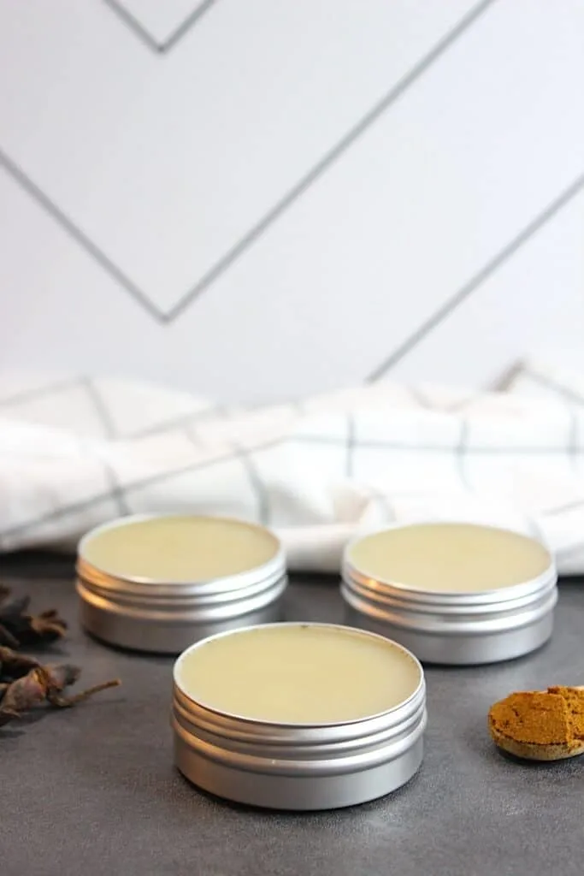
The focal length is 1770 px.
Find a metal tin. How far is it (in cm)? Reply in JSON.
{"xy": [299, 754], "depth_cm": 44.6}
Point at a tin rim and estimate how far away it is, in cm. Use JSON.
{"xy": [300, 726], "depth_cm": 44.6}
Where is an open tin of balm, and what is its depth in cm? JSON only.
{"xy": [298, 715], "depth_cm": 45.4}
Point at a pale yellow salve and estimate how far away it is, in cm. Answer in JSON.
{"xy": [297, 674], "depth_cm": 47.8}
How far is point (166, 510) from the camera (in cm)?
62.7
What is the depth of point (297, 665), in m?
0.483
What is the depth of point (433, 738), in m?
0.490
